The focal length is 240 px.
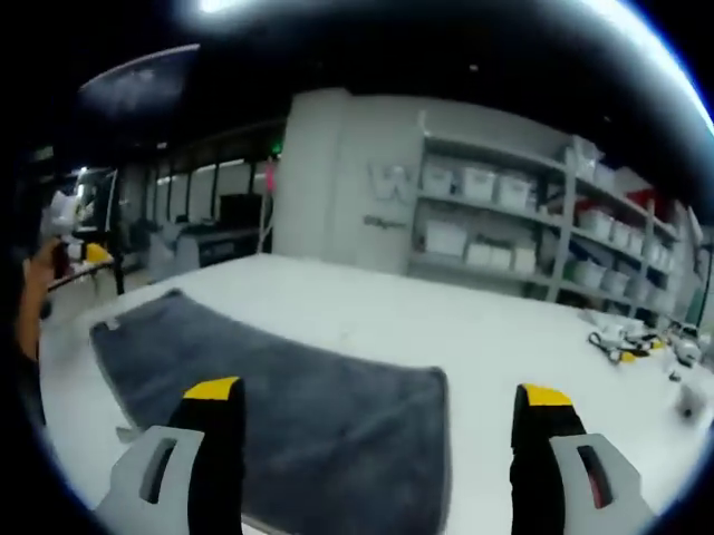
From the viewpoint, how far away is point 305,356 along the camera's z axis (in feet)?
1.269

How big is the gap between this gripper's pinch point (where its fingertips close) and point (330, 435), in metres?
0.175

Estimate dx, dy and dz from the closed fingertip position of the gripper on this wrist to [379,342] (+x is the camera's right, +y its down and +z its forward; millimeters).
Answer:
(8, 75, 340)

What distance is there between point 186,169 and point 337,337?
5.246 metres

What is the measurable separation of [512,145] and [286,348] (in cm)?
295.5

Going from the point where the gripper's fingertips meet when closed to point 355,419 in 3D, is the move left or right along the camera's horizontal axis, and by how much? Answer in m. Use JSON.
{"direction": "left", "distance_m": 0.030}

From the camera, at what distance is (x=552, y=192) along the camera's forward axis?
201.2 centimetres

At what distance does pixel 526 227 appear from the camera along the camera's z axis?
7.300 feet

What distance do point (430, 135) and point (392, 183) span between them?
81.7 centimetres

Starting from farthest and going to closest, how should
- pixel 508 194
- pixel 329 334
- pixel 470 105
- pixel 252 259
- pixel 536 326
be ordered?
pixel 470 105
pixel 508 194
pixel 252 259
pixel 536 326
pixel 329 334

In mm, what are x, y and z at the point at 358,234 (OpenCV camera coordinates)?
(-130, -496, 2657)

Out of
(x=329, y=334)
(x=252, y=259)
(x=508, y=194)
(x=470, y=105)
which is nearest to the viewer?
(x=329, y=334)

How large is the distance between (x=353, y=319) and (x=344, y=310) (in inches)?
2.11

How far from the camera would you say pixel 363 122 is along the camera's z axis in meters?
2.340

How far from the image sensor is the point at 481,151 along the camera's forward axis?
1.792 m

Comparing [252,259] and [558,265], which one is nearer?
[252,259]

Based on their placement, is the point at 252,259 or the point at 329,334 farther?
the point at 252,259

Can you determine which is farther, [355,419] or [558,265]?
[558,265]

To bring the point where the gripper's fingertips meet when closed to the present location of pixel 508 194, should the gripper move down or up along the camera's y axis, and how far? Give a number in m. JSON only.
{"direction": "up", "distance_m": 0.764}

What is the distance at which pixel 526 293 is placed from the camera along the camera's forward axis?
7.646ft

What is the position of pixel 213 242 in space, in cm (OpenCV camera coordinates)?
(-155.9, -35.8, 197.0)

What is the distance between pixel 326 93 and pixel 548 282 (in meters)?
3.176

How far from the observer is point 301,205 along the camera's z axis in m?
2.548

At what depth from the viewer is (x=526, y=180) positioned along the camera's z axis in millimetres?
2074

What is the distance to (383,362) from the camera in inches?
15.71

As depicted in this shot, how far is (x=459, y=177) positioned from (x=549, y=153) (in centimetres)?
148.8

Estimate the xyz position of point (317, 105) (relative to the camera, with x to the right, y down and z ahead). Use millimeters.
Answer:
(-631, -2068, 2224)
